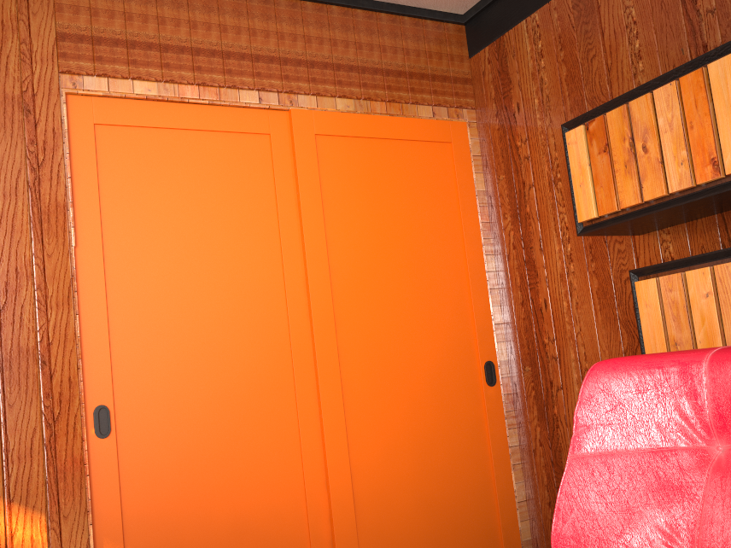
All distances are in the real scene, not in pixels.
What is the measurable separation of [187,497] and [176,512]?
6 centimetres

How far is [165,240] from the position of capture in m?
2.78

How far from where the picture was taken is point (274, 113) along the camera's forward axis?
3.06 meters

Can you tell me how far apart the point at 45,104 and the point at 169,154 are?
17.5 inches

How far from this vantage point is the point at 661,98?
218 centimetres

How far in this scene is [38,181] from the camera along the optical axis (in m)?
2.57

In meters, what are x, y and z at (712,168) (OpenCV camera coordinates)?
(0.94, -0.29, 2.04)

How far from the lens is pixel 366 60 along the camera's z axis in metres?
3.26

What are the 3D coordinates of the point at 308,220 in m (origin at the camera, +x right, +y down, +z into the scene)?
(-0.22, -0.21, 3.02)

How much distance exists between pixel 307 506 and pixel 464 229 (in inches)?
53.7

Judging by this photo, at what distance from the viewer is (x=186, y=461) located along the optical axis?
8.81 ft

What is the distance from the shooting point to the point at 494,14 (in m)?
3.35

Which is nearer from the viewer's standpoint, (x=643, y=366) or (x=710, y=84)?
(x=643, y=366)

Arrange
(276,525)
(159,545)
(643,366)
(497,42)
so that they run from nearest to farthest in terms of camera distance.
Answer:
(643,366), (159,545), (276,525), (497,42)

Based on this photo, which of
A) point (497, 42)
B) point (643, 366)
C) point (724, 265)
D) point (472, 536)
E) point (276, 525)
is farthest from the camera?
point (497, 42)

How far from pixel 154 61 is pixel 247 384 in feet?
4.08

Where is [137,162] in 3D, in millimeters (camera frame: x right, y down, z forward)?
(-831, -405, 2785)

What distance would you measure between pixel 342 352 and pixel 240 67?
1186 millimetres

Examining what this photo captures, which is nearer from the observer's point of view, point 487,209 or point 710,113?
point 710,113

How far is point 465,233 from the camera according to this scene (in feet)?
11.0

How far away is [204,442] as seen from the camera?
2725 mm

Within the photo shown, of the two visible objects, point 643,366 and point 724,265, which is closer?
point 643,366

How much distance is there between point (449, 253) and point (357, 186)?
513mm
